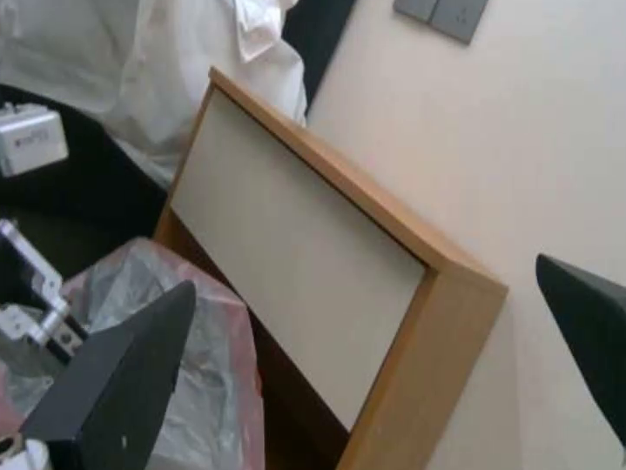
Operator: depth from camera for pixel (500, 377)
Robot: 64.7 centimeters
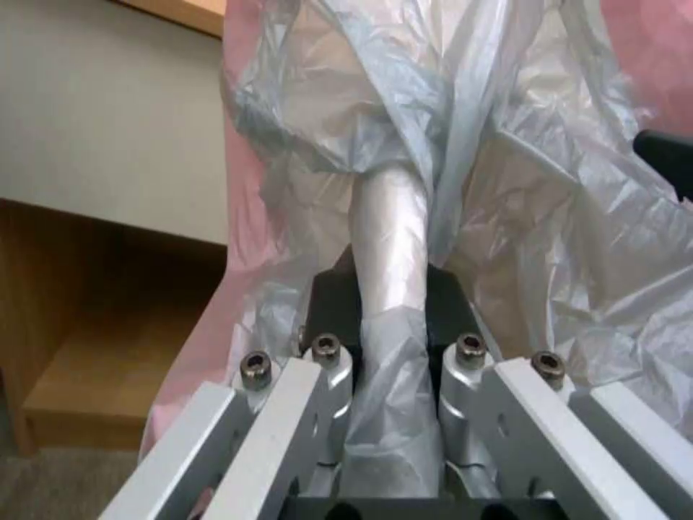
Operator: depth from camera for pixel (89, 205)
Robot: 33.7 centimeters
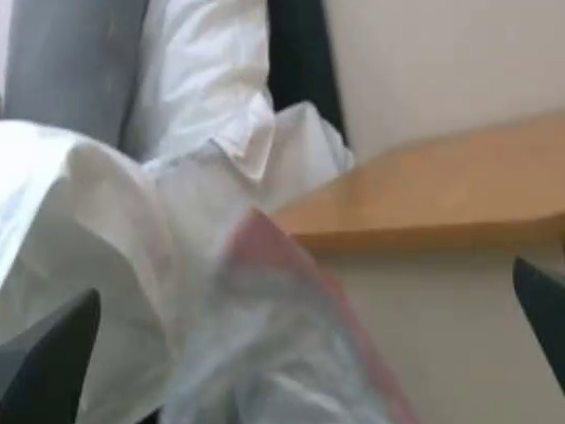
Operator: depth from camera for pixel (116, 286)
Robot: 50.8 centimeters
